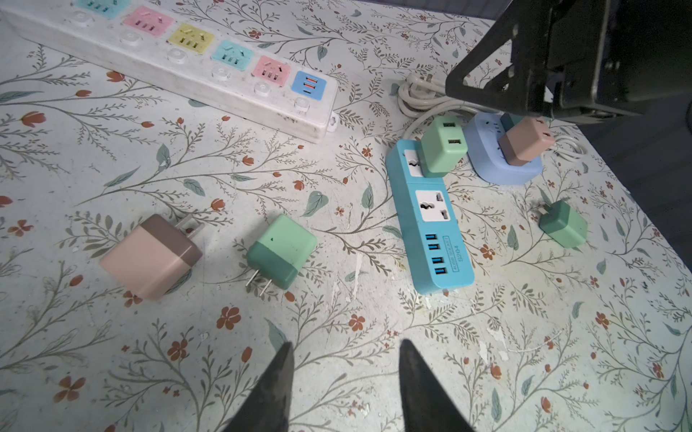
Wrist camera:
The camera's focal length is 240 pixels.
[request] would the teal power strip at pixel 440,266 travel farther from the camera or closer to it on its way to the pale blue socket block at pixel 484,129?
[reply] farther
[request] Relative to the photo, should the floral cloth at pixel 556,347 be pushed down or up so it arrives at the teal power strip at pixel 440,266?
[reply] up
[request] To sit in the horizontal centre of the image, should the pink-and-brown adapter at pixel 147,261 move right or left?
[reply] right
